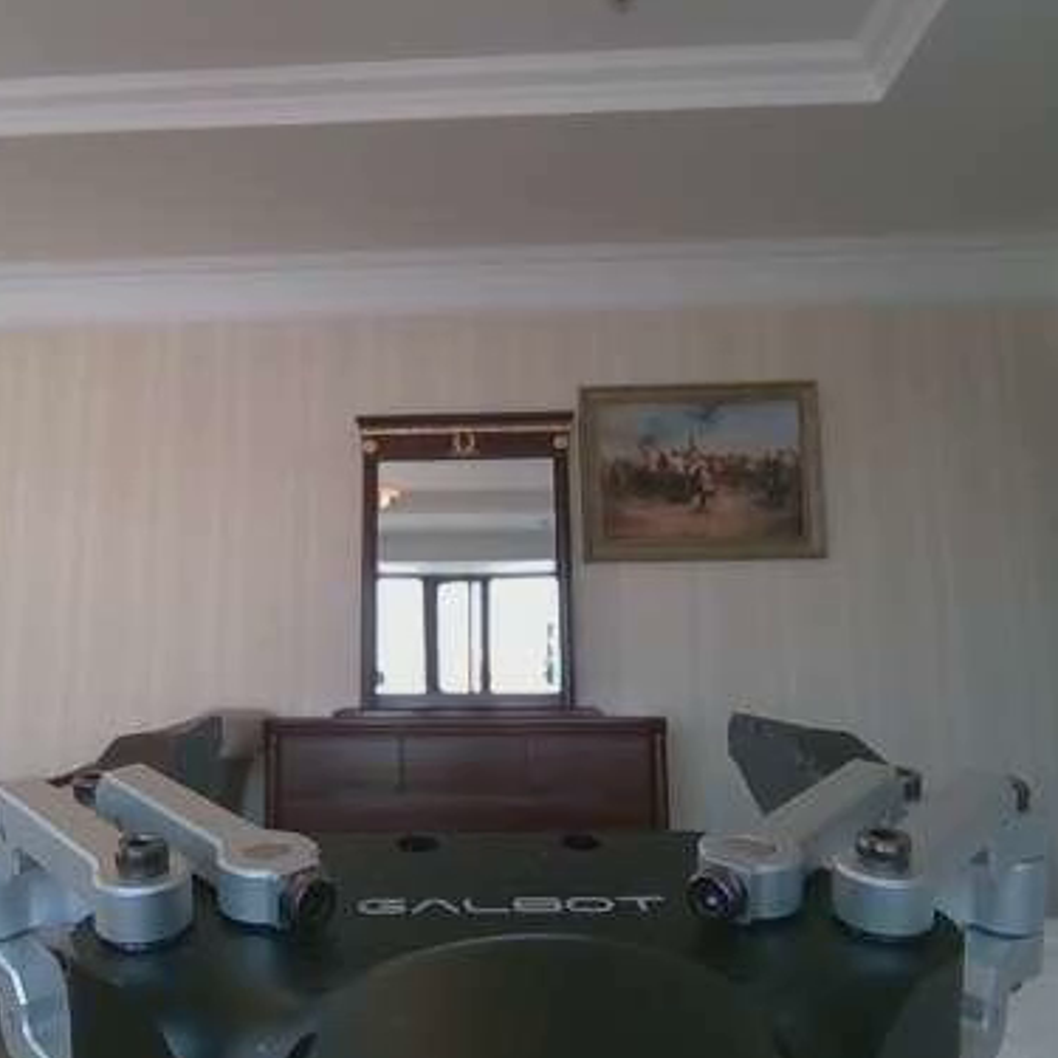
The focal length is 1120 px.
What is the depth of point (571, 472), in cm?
384.8
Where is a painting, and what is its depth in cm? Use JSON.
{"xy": [698, 469], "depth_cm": 381.9}
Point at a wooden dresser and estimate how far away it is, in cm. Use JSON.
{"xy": [365, 771], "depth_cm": 324.3}
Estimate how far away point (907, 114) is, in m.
3.07
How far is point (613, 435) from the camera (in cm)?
386.0
